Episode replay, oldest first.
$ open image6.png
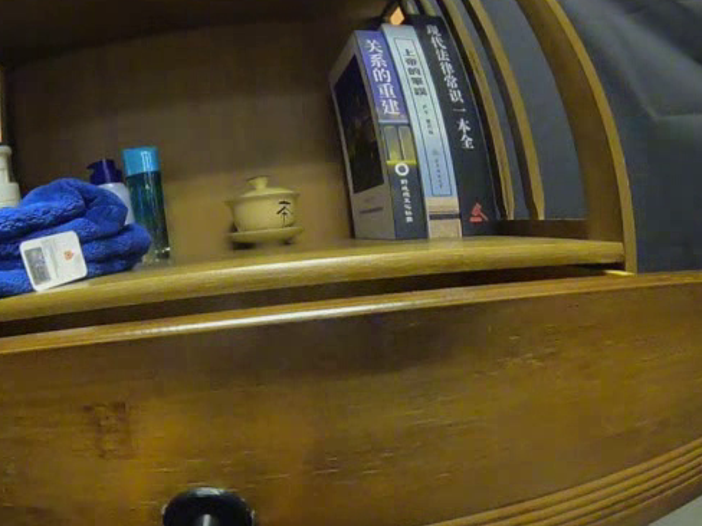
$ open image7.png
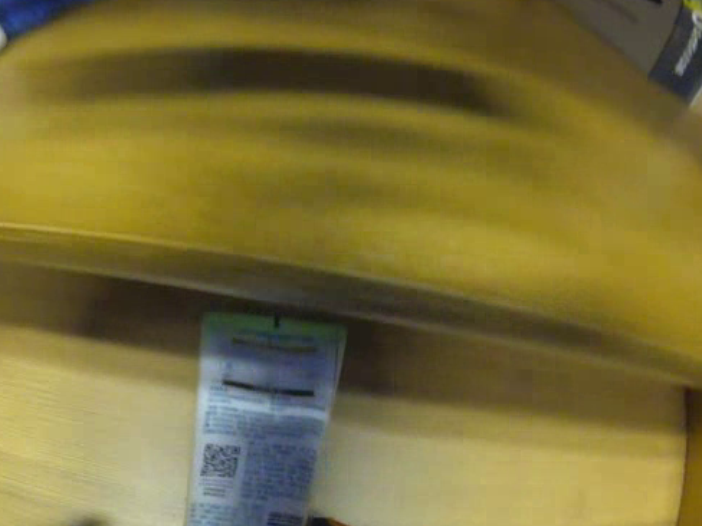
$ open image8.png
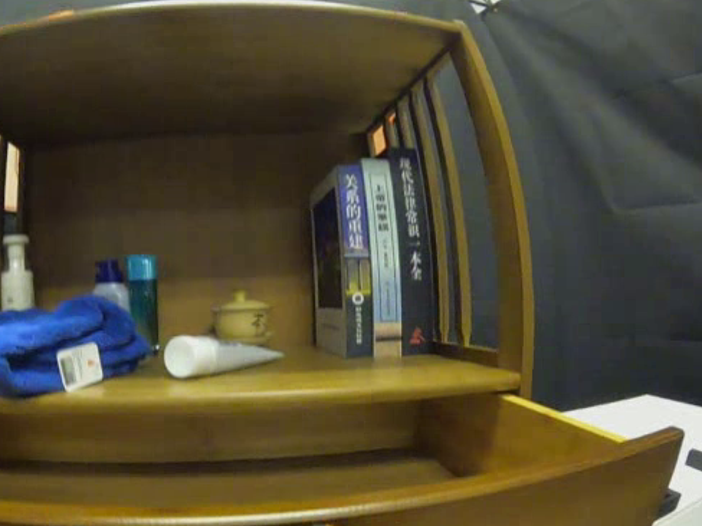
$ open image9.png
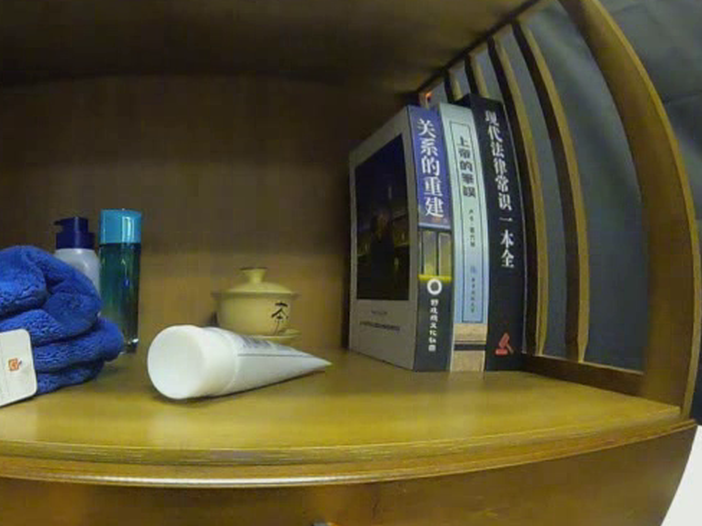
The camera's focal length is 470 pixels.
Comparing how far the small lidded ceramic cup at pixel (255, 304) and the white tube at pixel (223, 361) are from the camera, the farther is the small lidded ceramic cup.
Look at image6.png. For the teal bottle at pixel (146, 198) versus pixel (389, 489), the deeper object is the teal bottle at pixel (146, 198).
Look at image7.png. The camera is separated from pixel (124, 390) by 5.6 in.
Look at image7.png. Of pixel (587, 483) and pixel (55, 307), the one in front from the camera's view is pixel (55, 307).
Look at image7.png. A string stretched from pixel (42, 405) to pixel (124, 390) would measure 1.2 in.
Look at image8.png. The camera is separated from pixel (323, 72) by 21.5 in.
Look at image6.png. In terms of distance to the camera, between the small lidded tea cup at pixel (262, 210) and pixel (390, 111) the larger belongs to the small lidded tea cup at pixel (262, 210).
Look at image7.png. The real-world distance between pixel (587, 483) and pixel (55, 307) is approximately 9.4 in.
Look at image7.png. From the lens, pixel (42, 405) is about 5.1 in away.
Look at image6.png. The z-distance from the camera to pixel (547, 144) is 16.0 in.
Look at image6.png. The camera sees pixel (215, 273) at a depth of 10.1 in.
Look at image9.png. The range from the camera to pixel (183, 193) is 20.3 in.
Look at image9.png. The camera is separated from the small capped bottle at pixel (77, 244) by 15.5 in.
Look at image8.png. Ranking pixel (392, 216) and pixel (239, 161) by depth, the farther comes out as pixel (239, 161).
